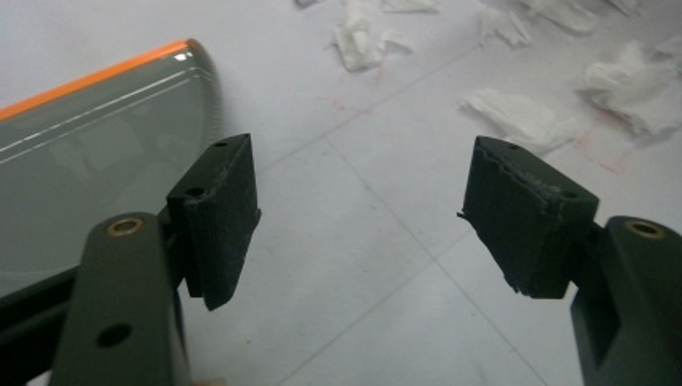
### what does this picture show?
two black gripper fingers are open over a white surface with crumpled bits of white paper or tissue on it, next to a grey object with an orange edge.

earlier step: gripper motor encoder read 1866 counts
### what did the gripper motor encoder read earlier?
it read 1866 counts.

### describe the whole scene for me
a dark gripper with two padded fingers reaches in from the left and right, with nothing held between them. below is a white surface marked with thin crossing lines, with torn, crumpled white scraps scattered towards the top right. a smooth grey item with an orange rim sits on the left.

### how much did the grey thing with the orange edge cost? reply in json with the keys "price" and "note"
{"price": null, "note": "can't tell the price from a photo"}

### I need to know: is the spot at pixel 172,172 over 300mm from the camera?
No

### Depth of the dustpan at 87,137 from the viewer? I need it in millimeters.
199

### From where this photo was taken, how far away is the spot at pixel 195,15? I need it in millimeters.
256

